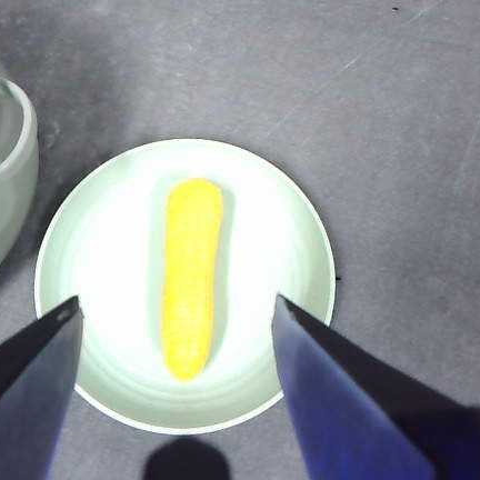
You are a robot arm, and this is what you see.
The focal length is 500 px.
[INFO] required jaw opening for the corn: 0.03 m
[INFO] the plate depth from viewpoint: 0.36 m
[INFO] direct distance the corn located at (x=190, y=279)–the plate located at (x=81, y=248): 0.09 m
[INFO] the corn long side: 0.13 m
